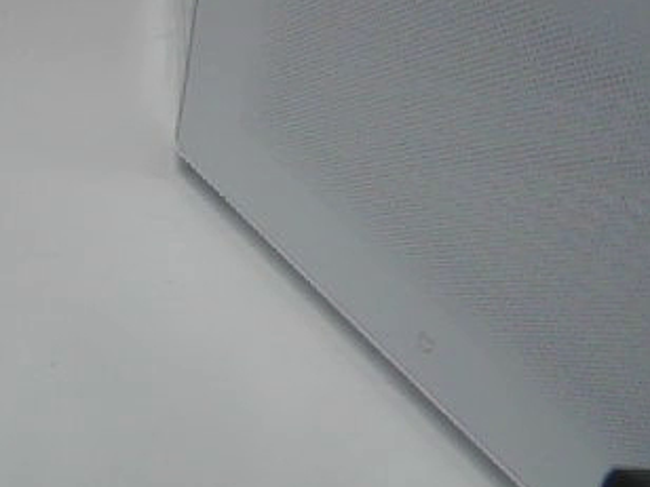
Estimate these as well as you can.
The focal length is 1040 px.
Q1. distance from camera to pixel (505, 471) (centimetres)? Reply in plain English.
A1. Seen from the camera, pixel (505, 471) lies at a depth of 45.1 cm.

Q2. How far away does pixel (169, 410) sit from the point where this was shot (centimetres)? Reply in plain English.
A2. The scene depth at pixel (169, 410) is 43.9 cm.

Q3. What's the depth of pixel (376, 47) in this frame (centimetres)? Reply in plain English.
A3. The scene depth at pixel (376, 47) is 41.1 cm.

